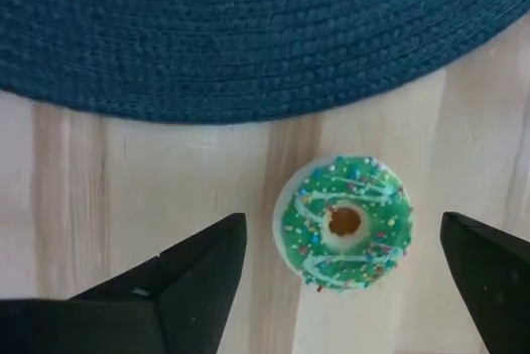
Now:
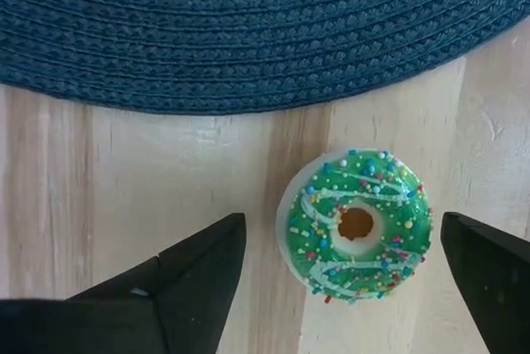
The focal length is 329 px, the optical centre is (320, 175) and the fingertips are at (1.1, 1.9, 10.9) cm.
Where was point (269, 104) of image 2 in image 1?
[266, 114]
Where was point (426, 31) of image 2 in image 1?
[409, 46]
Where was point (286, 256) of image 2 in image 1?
[282, 251]
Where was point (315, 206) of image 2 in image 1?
[307, 206]
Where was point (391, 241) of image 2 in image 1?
[376, 237]
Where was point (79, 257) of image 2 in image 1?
[97, 253]
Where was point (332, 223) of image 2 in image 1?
[322, 221]
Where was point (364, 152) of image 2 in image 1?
[350, 158]
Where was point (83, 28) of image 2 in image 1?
[99, 49]
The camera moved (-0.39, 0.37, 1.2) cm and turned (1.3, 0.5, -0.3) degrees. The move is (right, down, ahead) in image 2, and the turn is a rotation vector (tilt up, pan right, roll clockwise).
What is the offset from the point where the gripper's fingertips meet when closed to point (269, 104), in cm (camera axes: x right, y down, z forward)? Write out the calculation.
Same point in image 1: (266, 114)
Lens distortion: small
Without the rotation = (266, 114) rotated by (-1.3, -0.5, 0.3) degrees = (264, 121)
Disparity in y = 121 − 104 = 17 px
Pixels from centre = 121 − 175 = -54 px
Depth = (focal length × move down − pixels from centre × move ahead) / disparity = (329 × 0.37 − (-54) × 1.2) / 17 = (121.73 − (-64.8)) / 17 = 186.53 / 17 = 11.0 cm
Right of the camera = (x − centre x) × depth / focal length = (269 − 320) × 11.0 / 329 = -1.7 cm
Down from the camera = (y − centre y) × depth / focal length = (104 − 175) × 11.0 / 329 = -2.4 cm
From the fingertips = (right, down, depth) − fingertips = (-1.7, -2.4, 11.0) − (1.1, 1.9, 10.9) = (-2.8, -4.3, 0.1) cm
Is that point where the fingertips would close? no
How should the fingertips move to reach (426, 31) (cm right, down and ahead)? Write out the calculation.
Same point in image 1: (409, 46)
Lens distortion: small
Without the rotation = (409, 46) rotated by (-1.3, -0.5, 0.3) degrees = (406, 55)
Disparity in y = 55 − 31 = 24 px
Pixels from centre = 55 − 175 = -120 px
Depth = (focal length × move down − pixels from centre × move ahead) / disparity = (329 × 0.37 − (-120) × 1.2) / 24 = (121.73 − (-144)) / 24 = 265.73 / 24 = 11.1 cm
Right of the camera = (x − centre x) × depth / focal length = (426 − 320) × 11.1 / 329 = 3.6 cm
Down from the camera = (y − centre y) × depth / focal length = (31 − 175) × 11.1 / 329 = -4.9 cm
From the fingertips = (right, down, depth) − fingertips = (3.6, -4.9, 11.1) − (1.1, 1.9, 10.9) = (2.5, -6.8, 0.2) cm
Is that point where the fingertips would close? no
